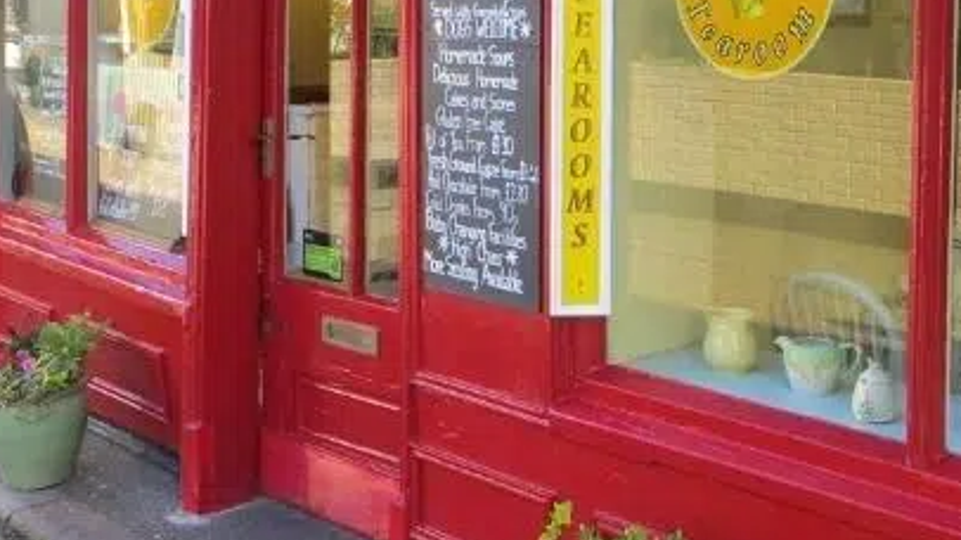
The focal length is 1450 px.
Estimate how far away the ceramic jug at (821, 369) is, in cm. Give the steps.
Endpoints: (779, 353), (857, 353)
True size ≈ 21.6 cm
Size in the image = 857 - 779 = 78 px
Depth = focal length × true size / size in the image = 1450 × 21.6 / 78 = 401.5 cm
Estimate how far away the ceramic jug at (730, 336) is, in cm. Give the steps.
Endpoints: (730, 307), (730, 373)
True size ≈ 18.9 cm
Size in the image = 373 - 307 = 66 px
Depth = focal length × true size / size in the image = 1450 × 18.9 / 66 = 415.2 cm
